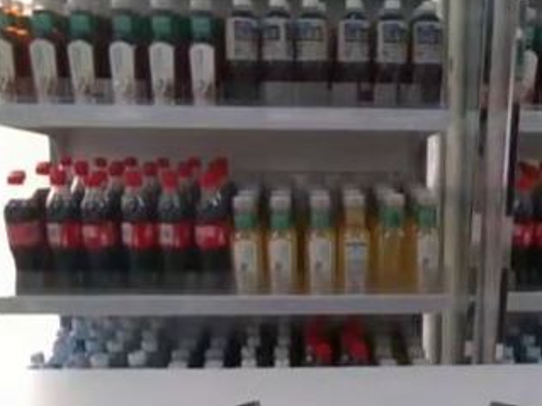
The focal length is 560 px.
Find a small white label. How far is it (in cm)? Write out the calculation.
Position in the image: (163, 70)
Endpoints: (160, 42), (164, 103)
Apparent size = sqrt((164 - 160)^2 + (103 - 42)^2) = 61 px
True size ≈ 10.8 cm
Depth = focal length * true size / apparent size = 560 * 10.8 / 61 = 99.1 cm
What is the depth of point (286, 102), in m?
1.072
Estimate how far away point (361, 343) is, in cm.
117.7
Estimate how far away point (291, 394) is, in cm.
52.9
